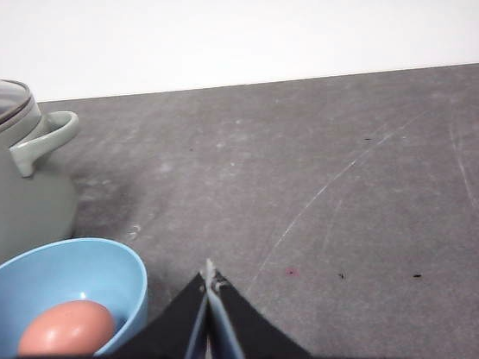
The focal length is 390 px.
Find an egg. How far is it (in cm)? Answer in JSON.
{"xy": [75, 327], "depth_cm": 24.2}
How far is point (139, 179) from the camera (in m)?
0.477
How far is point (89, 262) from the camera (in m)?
0.286
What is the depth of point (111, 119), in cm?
67.7
